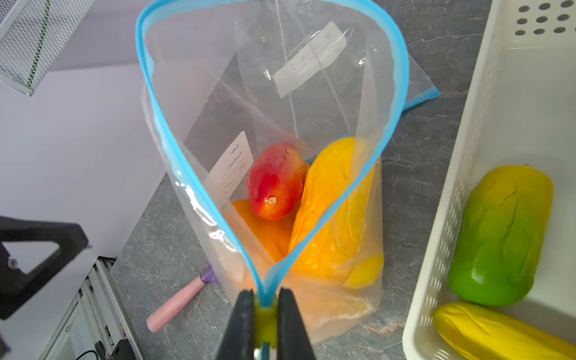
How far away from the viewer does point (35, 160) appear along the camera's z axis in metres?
0.46

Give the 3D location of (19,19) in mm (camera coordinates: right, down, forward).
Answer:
(-330, -184, 291)

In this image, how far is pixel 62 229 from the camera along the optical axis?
0.14 meters

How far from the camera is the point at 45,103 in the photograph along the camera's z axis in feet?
1.46

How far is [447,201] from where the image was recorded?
24.1cm

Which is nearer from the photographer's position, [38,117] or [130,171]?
[38,117]

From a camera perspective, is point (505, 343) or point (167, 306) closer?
point (505, 343)

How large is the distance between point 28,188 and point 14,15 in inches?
12.22

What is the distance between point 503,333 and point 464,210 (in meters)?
0.09

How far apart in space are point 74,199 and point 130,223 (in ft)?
0.45

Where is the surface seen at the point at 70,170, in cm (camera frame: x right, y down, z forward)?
(-43.4, -1.8, 50.9)

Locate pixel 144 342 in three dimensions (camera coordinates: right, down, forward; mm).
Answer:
(-243, 251, 466)

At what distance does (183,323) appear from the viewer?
0.44 metres

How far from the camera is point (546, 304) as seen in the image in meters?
0.26

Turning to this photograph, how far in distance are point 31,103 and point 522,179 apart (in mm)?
680

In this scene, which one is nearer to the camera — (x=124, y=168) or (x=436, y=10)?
(x=436, y=10)

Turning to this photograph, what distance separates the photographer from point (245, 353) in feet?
0.24

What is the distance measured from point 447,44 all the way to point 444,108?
89mm

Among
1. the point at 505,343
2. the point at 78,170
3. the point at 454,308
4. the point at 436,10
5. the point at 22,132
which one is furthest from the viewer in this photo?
the point at 78,170

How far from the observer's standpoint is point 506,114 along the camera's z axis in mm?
311

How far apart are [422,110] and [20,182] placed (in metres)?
0.66

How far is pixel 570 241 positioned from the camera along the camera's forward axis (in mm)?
262

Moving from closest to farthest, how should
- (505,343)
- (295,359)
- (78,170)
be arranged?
(295,359), (505,343), (78,170)
